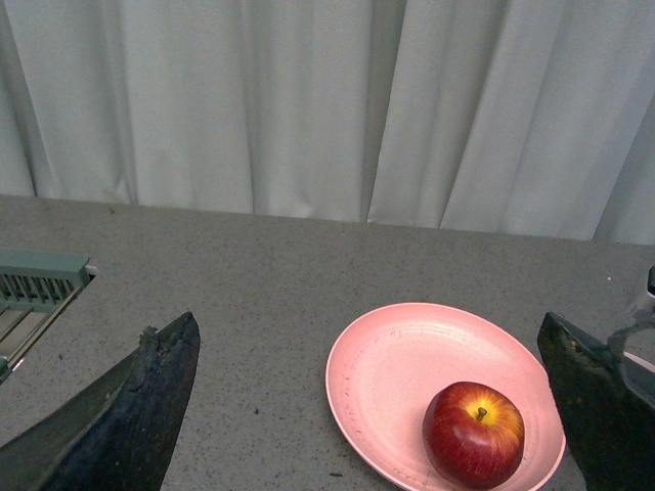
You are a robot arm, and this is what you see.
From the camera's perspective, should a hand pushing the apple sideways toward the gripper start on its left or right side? right
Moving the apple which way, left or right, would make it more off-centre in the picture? right
